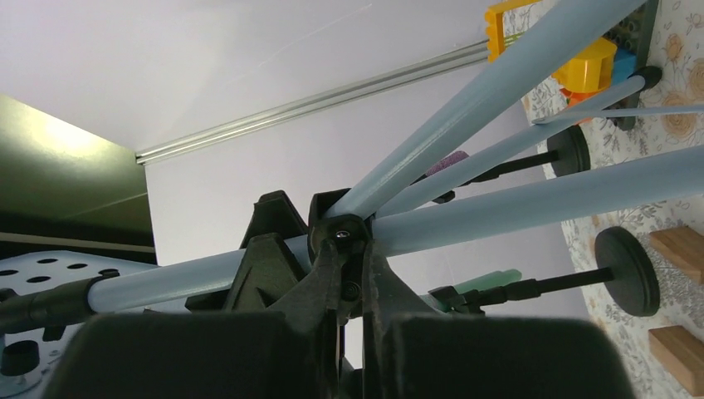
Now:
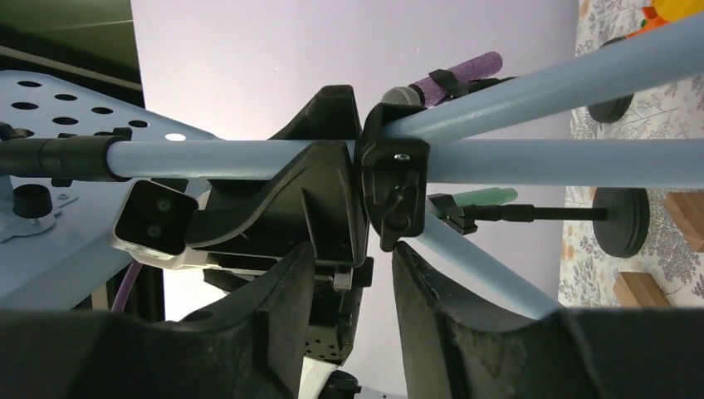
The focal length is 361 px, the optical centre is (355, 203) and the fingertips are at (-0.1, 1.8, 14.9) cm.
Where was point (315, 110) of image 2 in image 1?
[257, 217]
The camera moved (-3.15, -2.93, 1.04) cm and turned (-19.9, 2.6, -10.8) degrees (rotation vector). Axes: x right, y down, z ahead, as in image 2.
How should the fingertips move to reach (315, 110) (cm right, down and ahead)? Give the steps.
Same point in image 1: (257, 217)
Lens distortion: small
With the camera's turn undone = (257, 217) rotated by (19.9, -2.6, 10.8) degrees = (244, 66)
Parallax in x = 244 - 315 = -71 px
Pixels from centre = 244 - 355 = -111 px
Depth = (focal length * move right - pixels from centre * move ahead) / parallax = (361 * (-3.15) - (-111) * 1.04) / (-71) = (-1137.15 - (-115.44)) / (-71) = -1021.71 / (-71) = 14.4 cm
Right of the camera = (x - centre x) * depth / focal length = (315 - 355) * 14.4 / 361 = -1.6 cm
Down from the camera = (y - centre y) * depth / focal length = (110 - 203) * 14.4 / 361 = -3.7 cm
From the fingertips = (right, down, depth) - fingertips = (-1.6, -3.7, 14.4) - (-0.1, 1.8, 14.9) = (-1.5, -5.5, -0.5) cm
If I closed now, would that point be between the fingertips? no
